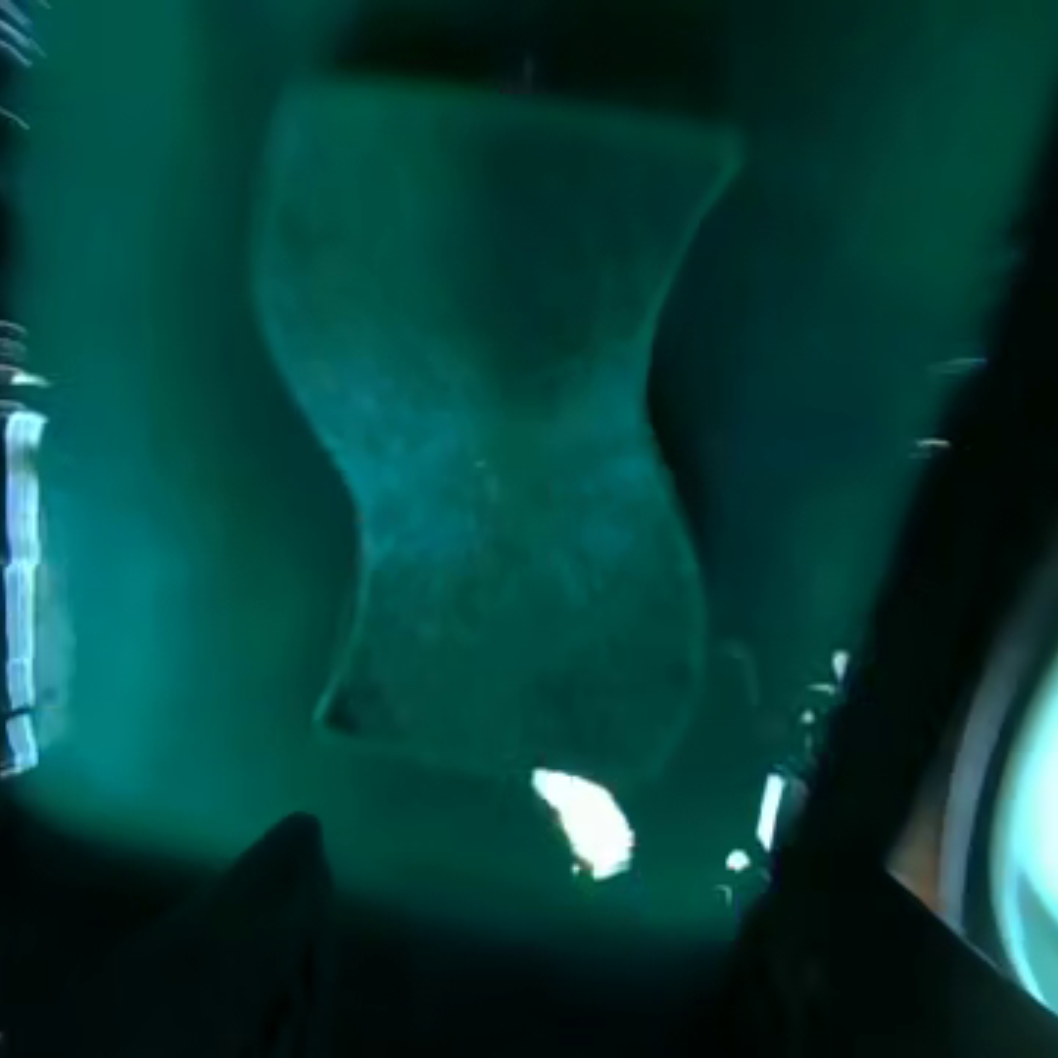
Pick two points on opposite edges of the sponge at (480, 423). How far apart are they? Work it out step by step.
Physical span: about 10.9 cm
Endpoints: (456, 769), (503, 95)
Span in the image = sqrt((503 - 456)^2 + (769 - 95)^2) = 676 px
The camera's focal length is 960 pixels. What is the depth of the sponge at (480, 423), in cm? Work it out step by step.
Depth = focal length * physical span / span in the image = 960 * 10.9 / 676 = 15.5 cm
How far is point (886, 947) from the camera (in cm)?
6.7
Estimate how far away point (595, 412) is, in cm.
14.6
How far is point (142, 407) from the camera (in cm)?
18.0
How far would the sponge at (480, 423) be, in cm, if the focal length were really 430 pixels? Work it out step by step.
Depth = focal length * physical span / span in the image = 430 * 10.9 / 676 = 6.9 cm
